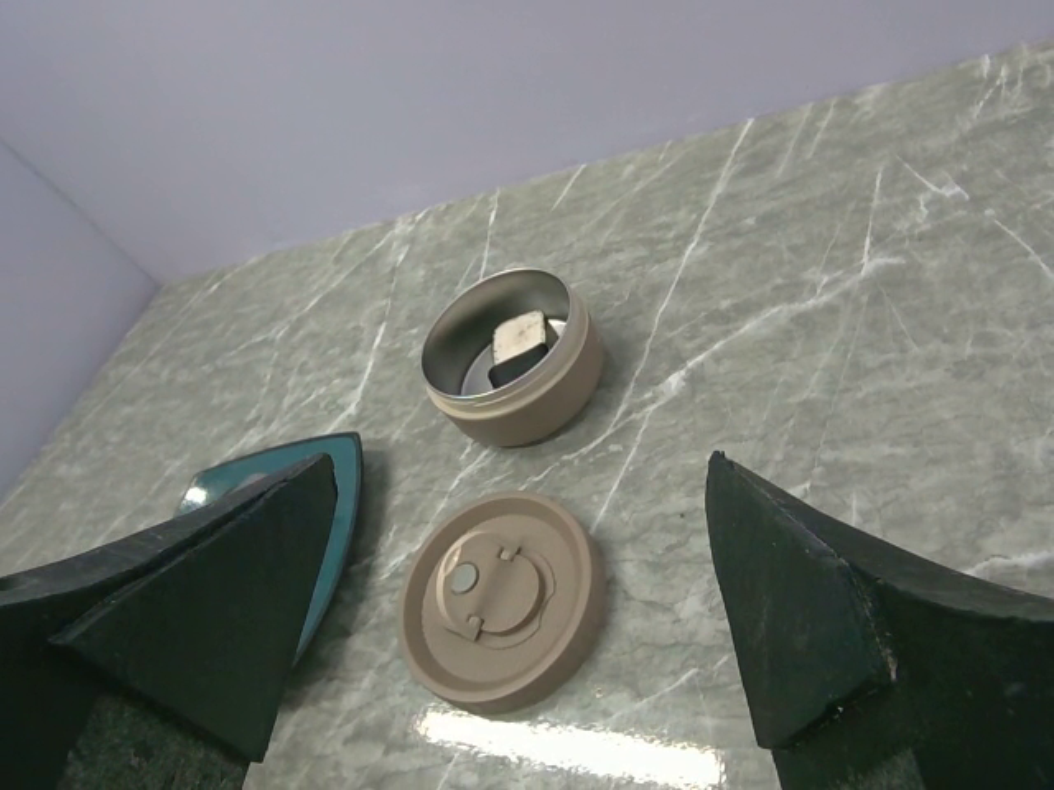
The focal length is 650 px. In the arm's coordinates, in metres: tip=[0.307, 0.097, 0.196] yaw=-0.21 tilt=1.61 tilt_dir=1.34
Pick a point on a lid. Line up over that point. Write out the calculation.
Lid: pixel (503, 593)
Spot straight below the gripper: (723, 703)
Error right in the picture: about -0.099 m
Error up in the picture: about 0.062 m
Picture right, in the arm's axes = (cos(yaw), sin(yaw)) = (cos(-0.21), sin(-0.21)) = (0.978, -0.208)
Picture up, in the arm's axes = (-sin(yaw), cos(yaw)) = (0.208, 0.978)
Move = error right * picture right + error up * picture up = -0.099 * (0.978, -0.208) + 0.062 * (0.208, 0.978) = (-0.084, 0.081) m
Target = tip + move = (0.307, 0.097) + (-0.084, 0.081) = (0.223, 0.178) m
Length of the move = sqrt((-0.084)^2 + 0.081^2) = 0.117 m
Already lined up (within 0.02 m)? 0.117 >= 0.02, so no
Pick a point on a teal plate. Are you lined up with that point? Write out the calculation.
Teal plate: pixel (218, 481)
Spot straight below the gripper: (723, 703)
Error right in the picture: about -0.354 m
Error up in the picture: about 0.199 m
Picture right, in the arm's axes = (cos(yaw), sin(yaw)) = (cos(-0.21), sin(-0.21)) = (0.978, -0.208)
Picture up, in the arm's axes = (-sin(yaw), cos(yaw)) = (0.208, 0.978)
Move = error right * picture right + error up * picture up = -0.354 * (0.978, -0.208) + 0.199 * (0.208, 0.978) = (-0.305, 0.268) m
Target = tip + move = (0.307, 0.097) + (-0.305, 0.268) = (0.002, 0.365) m
Length of the move = sqrt((-0.305)^2 + 0.268^2) = 0.406 m
Lined up (within 0.02 m)? 0.406 >= 0.02, so no
